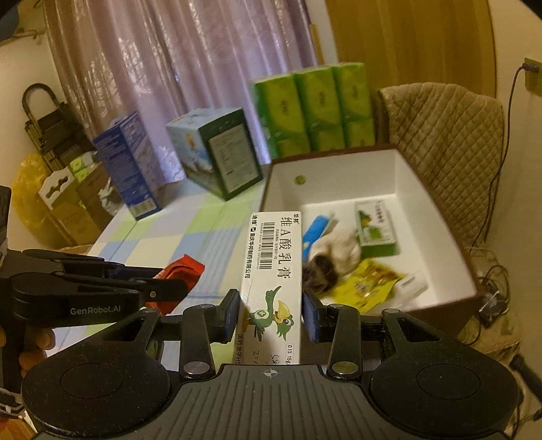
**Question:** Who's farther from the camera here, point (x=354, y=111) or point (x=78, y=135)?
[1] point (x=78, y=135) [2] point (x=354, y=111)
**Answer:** 1

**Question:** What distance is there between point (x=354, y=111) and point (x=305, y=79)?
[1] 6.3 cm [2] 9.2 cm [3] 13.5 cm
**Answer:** 3

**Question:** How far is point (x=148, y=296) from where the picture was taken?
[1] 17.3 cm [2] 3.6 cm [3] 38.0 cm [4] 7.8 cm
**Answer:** 1

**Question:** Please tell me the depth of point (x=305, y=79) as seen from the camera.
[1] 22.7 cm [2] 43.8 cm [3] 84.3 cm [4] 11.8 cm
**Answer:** 2

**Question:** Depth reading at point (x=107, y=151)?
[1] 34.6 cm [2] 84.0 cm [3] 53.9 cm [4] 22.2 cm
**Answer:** 3

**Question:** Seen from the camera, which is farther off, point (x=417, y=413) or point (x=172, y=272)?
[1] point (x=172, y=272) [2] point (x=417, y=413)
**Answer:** 1

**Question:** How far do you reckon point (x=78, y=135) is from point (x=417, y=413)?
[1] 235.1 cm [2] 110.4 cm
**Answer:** 1

